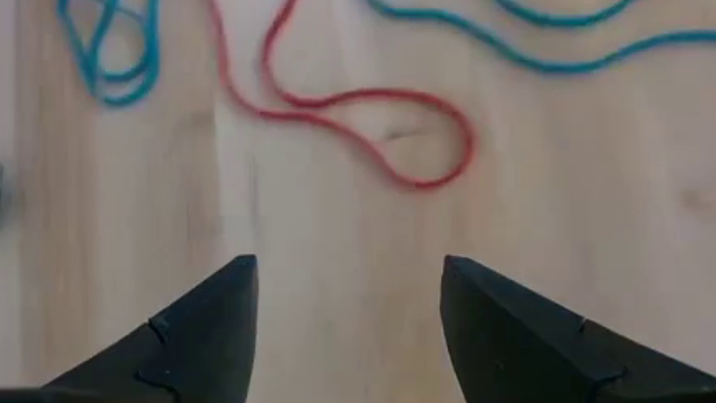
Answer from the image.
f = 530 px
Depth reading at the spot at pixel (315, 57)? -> 18.2 cm.
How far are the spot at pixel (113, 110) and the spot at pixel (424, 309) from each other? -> 12.7 cm.
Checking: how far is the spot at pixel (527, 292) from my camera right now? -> 9.1 cm.
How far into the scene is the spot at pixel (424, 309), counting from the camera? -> 16.1 cm.
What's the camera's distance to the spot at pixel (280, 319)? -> 16.2 cm.
